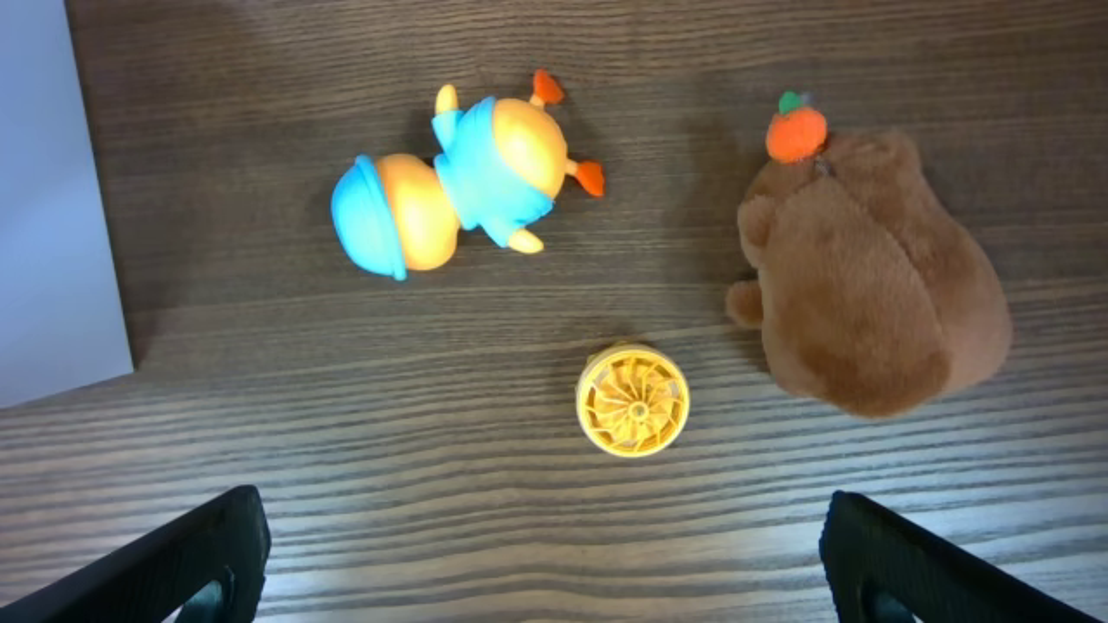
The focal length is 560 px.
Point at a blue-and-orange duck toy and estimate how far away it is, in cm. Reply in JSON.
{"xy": [405, 205], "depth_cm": 22.6}
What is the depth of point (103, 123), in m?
0.263
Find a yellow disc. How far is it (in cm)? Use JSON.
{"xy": [632, 388], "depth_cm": 25.1}
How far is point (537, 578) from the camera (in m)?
0.285
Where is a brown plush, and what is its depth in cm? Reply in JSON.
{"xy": [875, 305], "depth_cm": 18.9}
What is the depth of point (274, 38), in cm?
26.0
